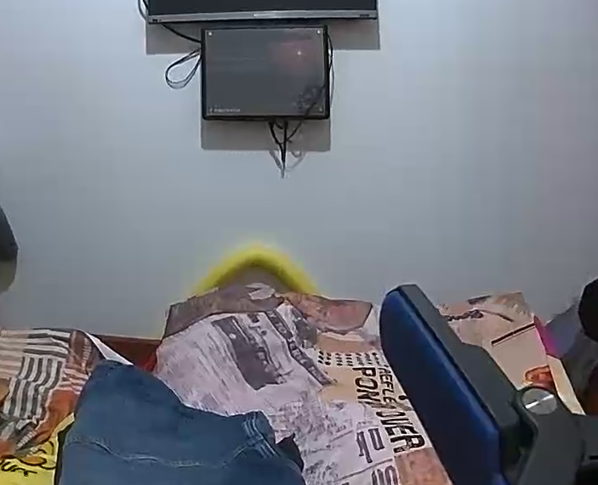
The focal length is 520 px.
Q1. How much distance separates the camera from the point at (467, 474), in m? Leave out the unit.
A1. 0.11

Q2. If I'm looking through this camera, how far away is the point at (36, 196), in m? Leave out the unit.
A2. 1.63

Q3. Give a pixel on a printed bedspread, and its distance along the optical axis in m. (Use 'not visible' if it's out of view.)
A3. (373, 414), 0.70 meters

